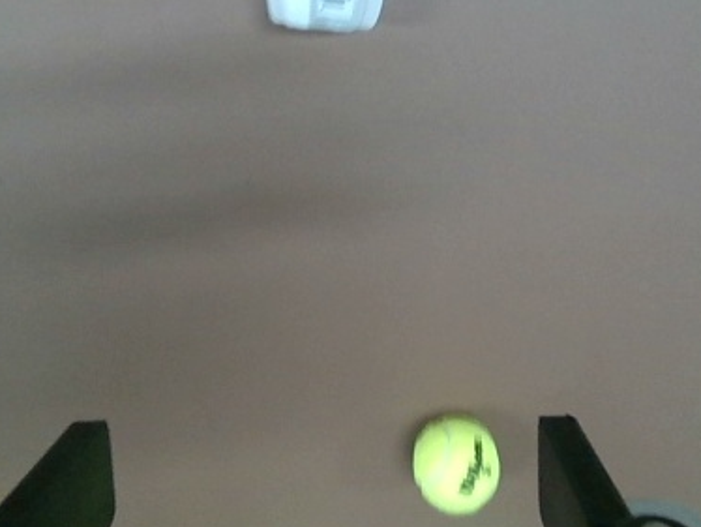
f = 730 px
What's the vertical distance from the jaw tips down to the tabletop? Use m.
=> The fingertips are 0.371 m off the tabletop.
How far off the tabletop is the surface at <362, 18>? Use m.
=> Measured up from the tabletop, the surface at <362, 18> is at 0.049 m.
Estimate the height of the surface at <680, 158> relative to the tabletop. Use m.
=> The surface at <680, 158> is 0.000 m above the tabletop.
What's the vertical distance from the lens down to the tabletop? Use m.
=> The lens's height over the tabletop is 0.512 m.
